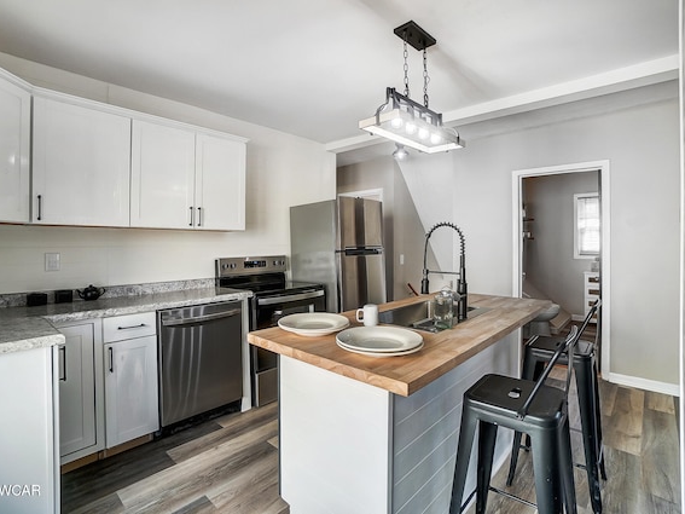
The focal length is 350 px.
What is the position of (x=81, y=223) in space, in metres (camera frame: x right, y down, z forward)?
(-1.72, -0.22, 2.29)

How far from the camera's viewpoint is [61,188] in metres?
2.20

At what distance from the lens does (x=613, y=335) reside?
137 inches

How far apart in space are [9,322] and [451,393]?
224 centimetres

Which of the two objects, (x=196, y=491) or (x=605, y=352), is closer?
(x=196, y=491)

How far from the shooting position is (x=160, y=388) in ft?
7.90

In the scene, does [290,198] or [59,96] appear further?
[290,198]

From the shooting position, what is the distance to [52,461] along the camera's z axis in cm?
153

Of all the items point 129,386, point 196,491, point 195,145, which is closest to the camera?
point 196,491

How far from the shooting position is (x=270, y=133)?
12.6ft

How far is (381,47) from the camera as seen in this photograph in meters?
2.26

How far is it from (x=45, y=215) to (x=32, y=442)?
1335mm

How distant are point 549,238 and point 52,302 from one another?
6325 mm

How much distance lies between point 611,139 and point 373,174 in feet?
9.61

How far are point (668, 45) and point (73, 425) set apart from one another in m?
4.30

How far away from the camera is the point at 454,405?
5.62ft

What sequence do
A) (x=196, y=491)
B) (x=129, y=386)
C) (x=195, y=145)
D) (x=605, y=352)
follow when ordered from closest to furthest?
(x=196, y=491), (x=129, y=386), (x=195, y=145), (x=605, y=352)

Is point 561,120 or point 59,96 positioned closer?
point 59,96

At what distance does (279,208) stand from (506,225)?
2.56 m

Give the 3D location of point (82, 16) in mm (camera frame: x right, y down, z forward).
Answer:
(-1426, -1318, 1910)

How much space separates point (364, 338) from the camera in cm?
148

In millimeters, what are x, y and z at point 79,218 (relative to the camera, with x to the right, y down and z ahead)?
(-1727, -253, 2280)

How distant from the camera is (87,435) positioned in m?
2.10
